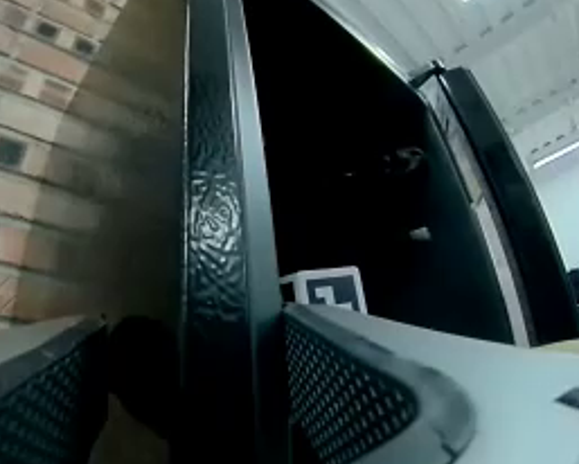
point (366, 14) depth (from camera) - 2.22m.
depth reading for point (492, 221) - 0.37m.
point (25, 21) to point (483, 1) straight line - 3.11m.
